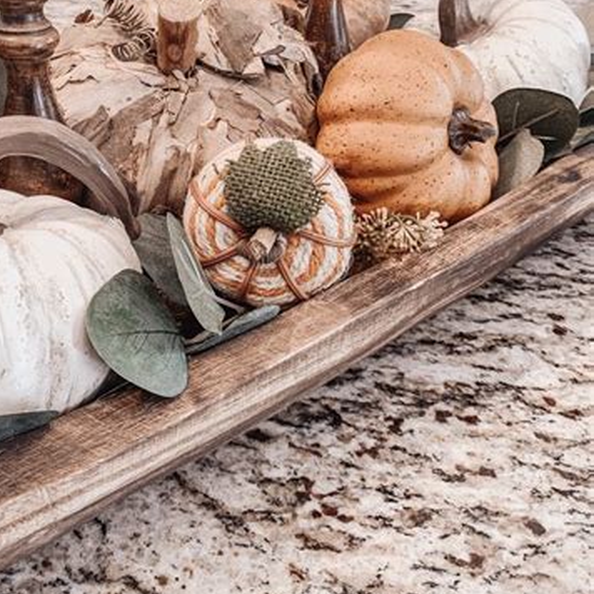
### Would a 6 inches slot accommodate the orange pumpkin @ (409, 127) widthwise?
Yep.

